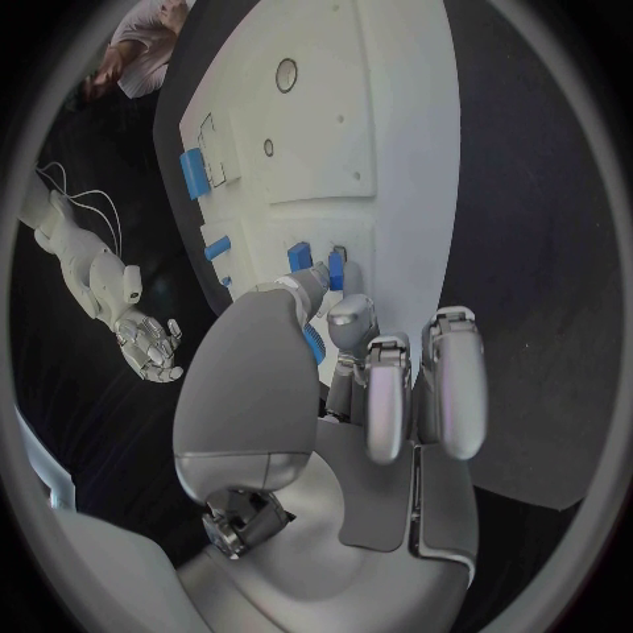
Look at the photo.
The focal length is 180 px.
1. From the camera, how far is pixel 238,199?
Roughly 19.2 cm.
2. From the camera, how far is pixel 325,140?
Roughly 9.6 cm.
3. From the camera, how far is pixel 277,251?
Roughly 18.5 cm.
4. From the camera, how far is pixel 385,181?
Roughly 9.5 cm.
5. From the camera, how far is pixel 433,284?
Roughly 10.8 cm.
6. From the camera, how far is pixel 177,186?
Roughly 29.8 cm.
